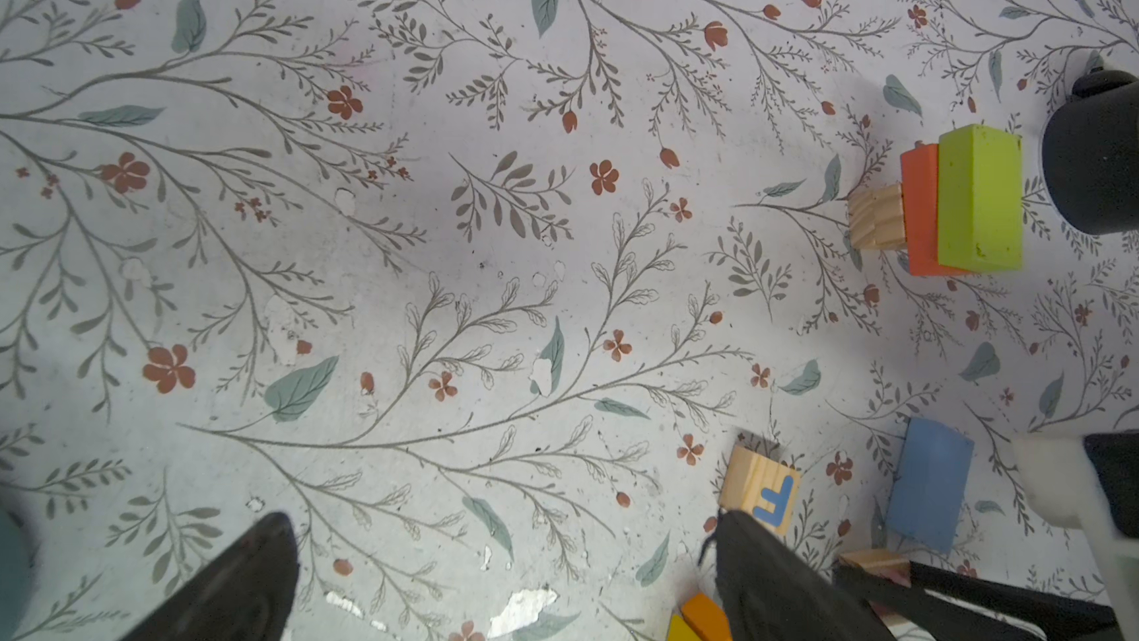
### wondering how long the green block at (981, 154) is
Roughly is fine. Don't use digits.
sixty-three millimetres

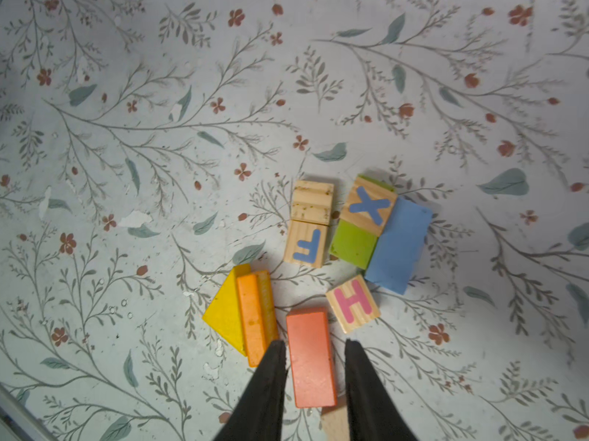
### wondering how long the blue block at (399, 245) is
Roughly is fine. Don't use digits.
sixty millimetres

